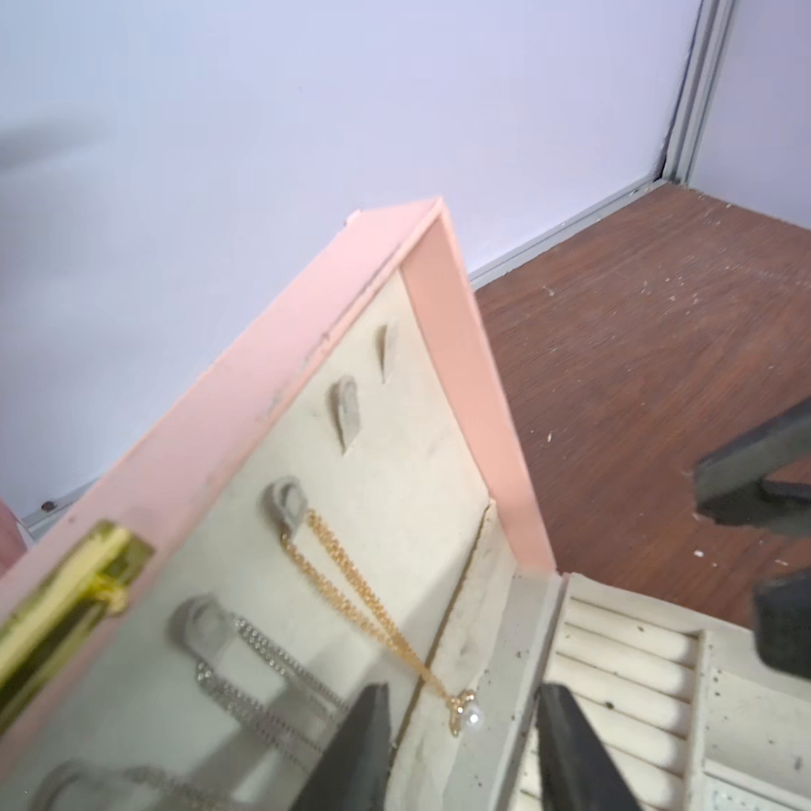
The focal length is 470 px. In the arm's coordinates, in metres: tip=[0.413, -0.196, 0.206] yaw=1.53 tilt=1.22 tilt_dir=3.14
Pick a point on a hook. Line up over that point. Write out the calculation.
Hook: pixel (284, 503)
Going straight down, the gripper lands at: (487, 780)
Gap right in the image ≈ -0.041 m
Gap up in the image ≈ 0.035 m
Image right, in the arm's axes = (cos(yaw), sin(yaw)) = (cos(1.53), sin(1.53)) = (0.041, 0.999)
Image up, in the arm's axes = (-sin(yaw), cos(yaw)) = (-0.999, 0.041)
Move = gap right × image right + gap up × image up = -0.041 × (0.041, 0.999) + 0.035 × (-0.999, 0.041) = (-0.037, -0.040) m
Target = tip + move = (0.413, -0.196) + (-0.037, -0.040) = (0.376, -0.236) m
Distance to move = √((-0.037)² + (-0.040)²) = 0.054 m
Lined up already (within 0.02 m)? 0.054 ≥ 0.02, so no
